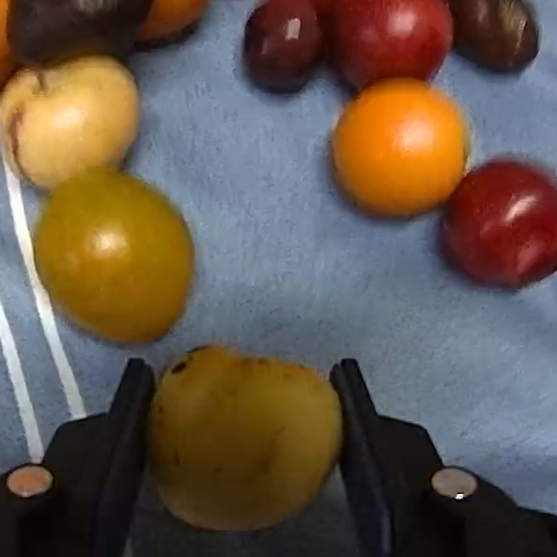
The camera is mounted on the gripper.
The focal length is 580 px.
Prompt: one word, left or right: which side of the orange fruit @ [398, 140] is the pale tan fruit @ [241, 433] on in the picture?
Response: left

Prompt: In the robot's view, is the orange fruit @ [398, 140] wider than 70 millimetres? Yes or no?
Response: no

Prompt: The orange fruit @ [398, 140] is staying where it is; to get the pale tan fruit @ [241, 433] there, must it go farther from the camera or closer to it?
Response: farther

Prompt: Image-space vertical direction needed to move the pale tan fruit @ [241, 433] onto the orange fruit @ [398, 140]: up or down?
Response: up

